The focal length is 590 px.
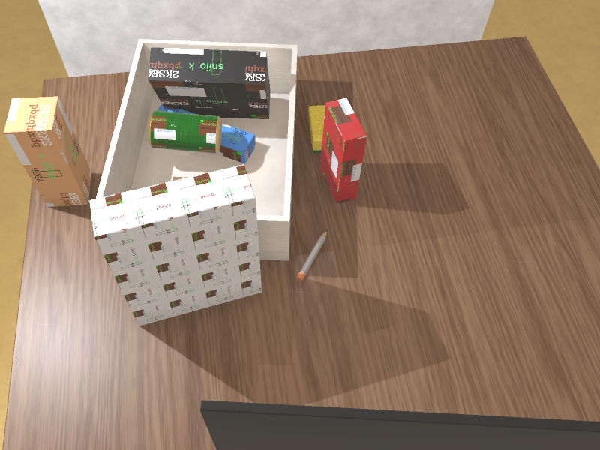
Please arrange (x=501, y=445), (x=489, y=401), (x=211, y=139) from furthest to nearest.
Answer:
1. (x=211, y=139)
2. (x=489, y=401)
3. (x=501, y=445)

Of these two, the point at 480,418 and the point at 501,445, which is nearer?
the point at 480,418

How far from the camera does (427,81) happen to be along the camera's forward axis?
4.061 ft

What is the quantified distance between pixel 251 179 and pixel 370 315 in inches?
13.20

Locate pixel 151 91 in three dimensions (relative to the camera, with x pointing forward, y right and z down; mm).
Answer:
(1182, -298, -269)

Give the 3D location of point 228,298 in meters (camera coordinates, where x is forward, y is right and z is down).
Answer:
(0.939, -0.115, 0.118)

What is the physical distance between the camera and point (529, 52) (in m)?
1.296

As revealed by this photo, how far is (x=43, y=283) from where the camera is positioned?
958mm

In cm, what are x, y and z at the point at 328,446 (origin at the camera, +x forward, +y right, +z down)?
(51.7, 2.5, 19.5)

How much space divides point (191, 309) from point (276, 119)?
43.3 cm

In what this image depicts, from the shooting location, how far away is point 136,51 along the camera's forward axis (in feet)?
3.577

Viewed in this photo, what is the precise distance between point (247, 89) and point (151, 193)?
14.11 inches

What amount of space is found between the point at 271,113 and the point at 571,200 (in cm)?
59.1

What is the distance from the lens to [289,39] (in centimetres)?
147.5

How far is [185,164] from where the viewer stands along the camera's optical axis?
3.595 feet

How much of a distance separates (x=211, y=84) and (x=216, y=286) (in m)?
0.353

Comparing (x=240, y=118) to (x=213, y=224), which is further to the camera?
(x=240, y=118)

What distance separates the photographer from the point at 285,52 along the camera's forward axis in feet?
3.652

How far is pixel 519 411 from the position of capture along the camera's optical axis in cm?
86.3

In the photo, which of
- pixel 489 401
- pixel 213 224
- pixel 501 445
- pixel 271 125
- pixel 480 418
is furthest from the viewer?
pixel 271 125

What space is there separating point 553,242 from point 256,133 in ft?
1.901

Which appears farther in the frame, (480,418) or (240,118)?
(240,118)

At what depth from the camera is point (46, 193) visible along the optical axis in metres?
1.005
